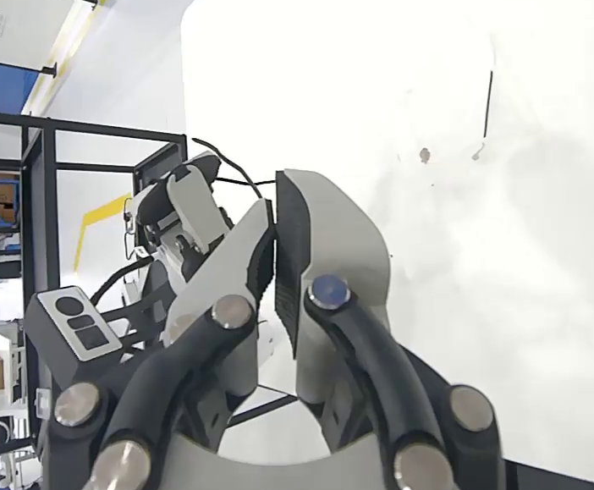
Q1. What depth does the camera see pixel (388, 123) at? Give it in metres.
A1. Approx. 0.38 m.

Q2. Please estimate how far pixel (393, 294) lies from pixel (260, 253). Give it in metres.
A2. Approx. 0.31 m.

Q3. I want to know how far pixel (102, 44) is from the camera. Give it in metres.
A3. Approx. 2.70 m.

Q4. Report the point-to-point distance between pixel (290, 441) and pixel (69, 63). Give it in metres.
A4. Approx. 3.52 m.

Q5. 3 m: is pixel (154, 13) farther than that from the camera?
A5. No.

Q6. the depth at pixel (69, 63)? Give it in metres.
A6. Approx. 3.32 m.

